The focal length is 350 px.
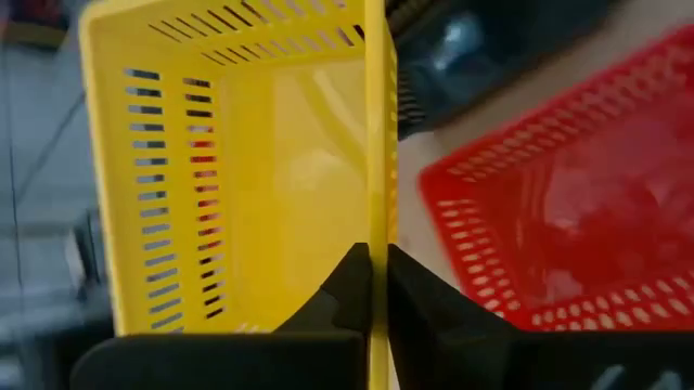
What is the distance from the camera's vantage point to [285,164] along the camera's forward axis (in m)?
0.181

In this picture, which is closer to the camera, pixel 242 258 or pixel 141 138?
pixel 141 138

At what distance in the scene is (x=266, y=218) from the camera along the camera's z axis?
188mm

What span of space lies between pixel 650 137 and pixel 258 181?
0.209 meters

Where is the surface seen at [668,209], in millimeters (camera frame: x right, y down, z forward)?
(166, 6, 181)

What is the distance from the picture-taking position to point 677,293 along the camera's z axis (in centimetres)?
17.3

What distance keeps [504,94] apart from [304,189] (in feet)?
0.494

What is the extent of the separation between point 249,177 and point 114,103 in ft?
0.224

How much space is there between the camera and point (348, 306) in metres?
0.066

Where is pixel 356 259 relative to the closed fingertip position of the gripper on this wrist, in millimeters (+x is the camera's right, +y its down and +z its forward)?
(-8, -3, -20)

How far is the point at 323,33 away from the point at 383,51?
65mm

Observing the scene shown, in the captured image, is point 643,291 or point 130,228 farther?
point 643,291

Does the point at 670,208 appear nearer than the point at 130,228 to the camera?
No

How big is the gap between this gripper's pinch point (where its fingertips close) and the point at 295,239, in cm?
8.4

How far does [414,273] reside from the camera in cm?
8.2

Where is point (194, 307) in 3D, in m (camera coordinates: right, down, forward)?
(-0.078, 0.055, 0.177)

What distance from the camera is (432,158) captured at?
261mm

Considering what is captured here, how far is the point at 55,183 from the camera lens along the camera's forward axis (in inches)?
114.72

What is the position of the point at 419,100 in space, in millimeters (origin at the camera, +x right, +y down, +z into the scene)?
(52, -74, 264)

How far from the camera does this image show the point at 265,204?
0.187 metres

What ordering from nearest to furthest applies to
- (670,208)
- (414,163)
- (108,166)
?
(108,166) < (670,208) < (414,163)

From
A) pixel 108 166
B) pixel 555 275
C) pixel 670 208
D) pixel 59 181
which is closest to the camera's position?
pixel 108 166

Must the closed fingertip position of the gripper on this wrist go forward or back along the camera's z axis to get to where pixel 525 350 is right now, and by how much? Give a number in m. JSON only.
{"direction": "back", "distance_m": 0.074}

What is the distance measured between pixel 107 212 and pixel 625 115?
0.260m

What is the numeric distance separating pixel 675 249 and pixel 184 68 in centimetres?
26.3

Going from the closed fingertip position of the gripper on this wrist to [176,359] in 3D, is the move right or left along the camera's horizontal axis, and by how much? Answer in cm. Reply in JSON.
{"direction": "left", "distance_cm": 2.8}

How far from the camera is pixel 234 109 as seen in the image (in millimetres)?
187
